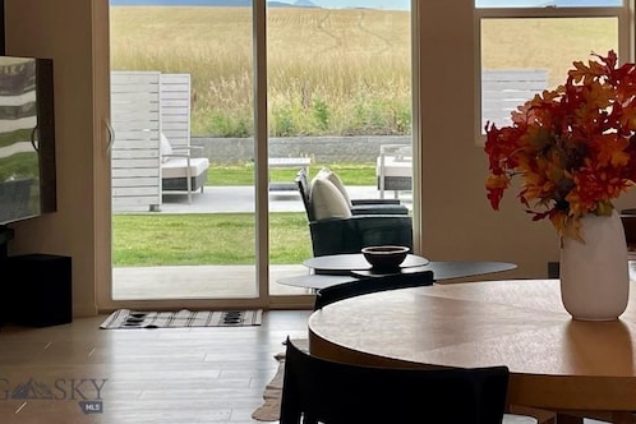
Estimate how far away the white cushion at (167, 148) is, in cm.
653.1
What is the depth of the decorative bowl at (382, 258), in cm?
480.5
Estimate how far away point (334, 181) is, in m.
6.40
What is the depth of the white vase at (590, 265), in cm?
225.4
